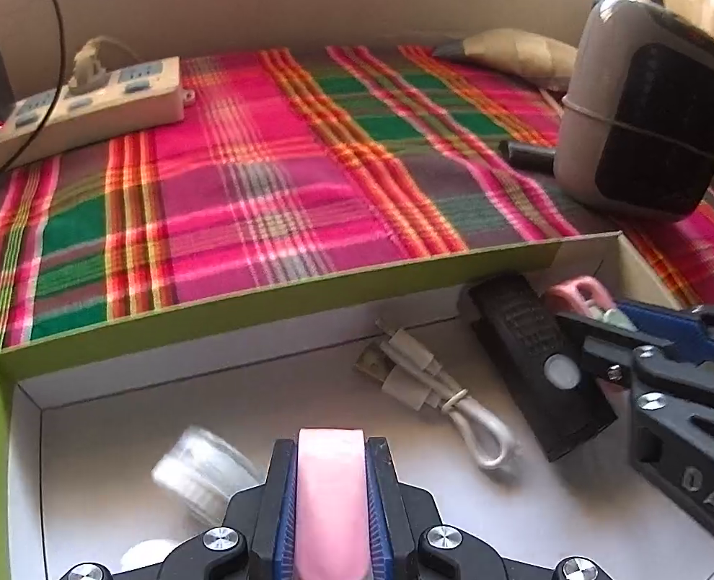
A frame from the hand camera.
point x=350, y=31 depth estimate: 41.1 cm
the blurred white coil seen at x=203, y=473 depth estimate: 9.7 cm
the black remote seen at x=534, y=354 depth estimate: 13.6 cm
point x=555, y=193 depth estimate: 24.6 cm
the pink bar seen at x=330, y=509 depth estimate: 9.3 cm
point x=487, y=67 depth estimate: 39.7 cm
